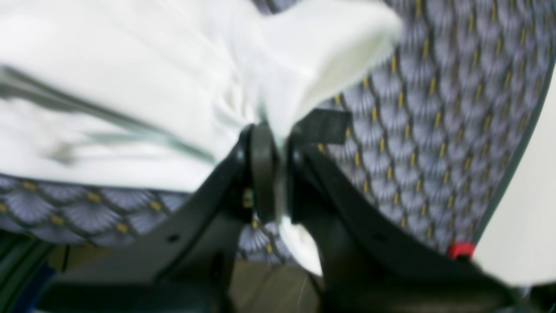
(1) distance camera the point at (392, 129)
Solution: Around 20.8cm
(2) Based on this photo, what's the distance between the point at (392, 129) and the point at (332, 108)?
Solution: Around 6.3cm
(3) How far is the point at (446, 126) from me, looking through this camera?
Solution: Around 21.7cm
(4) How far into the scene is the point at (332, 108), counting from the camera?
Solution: Around 18.7cm
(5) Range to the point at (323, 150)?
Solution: Around 19.6cm
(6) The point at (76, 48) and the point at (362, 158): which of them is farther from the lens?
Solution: The point at (362, 158)
